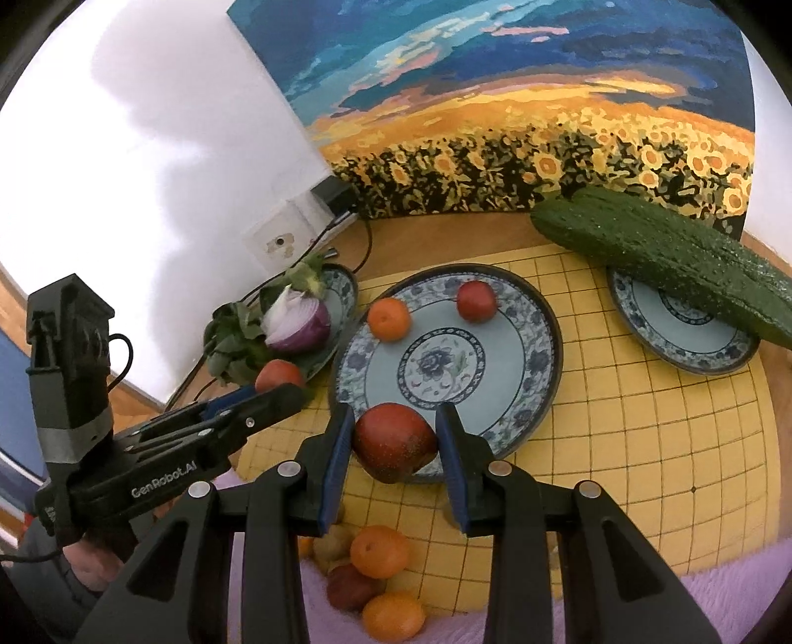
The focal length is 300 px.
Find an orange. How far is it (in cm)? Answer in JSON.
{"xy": [389, 318], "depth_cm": 23.4}
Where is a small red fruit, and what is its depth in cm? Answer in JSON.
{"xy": [476, 301], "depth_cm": 20.7}
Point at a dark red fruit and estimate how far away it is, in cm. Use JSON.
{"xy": [395, 441], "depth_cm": 10.2}
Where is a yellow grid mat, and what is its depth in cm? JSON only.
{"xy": [644, 446], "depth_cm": 12.5}
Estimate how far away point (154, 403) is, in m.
0.411
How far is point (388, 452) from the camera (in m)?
0.102
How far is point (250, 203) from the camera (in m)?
0.356
